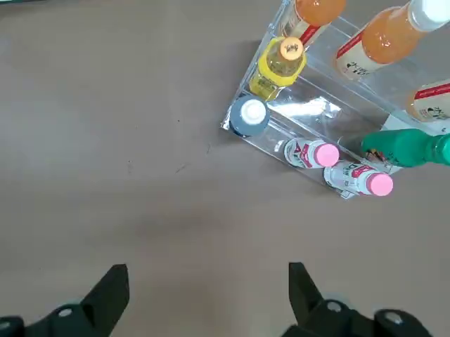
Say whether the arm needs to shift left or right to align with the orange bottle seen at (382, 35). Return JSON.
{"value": "right"}
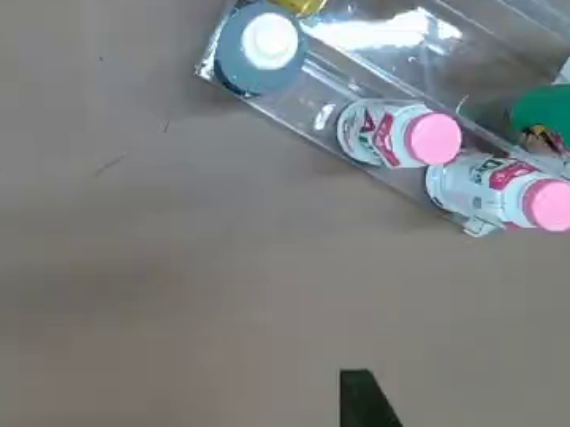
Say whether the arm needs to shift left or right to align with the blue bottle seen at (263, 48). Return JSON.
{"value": "right"}
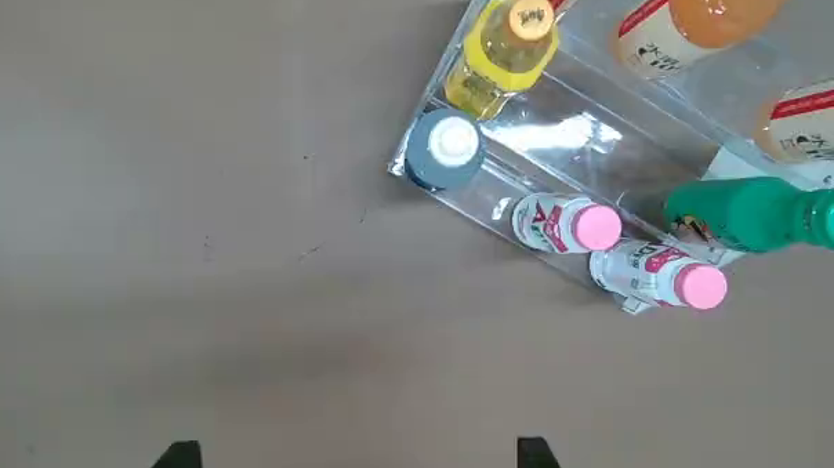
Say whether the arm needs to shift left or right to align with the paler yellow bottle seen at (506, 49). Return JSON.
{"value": "right"}
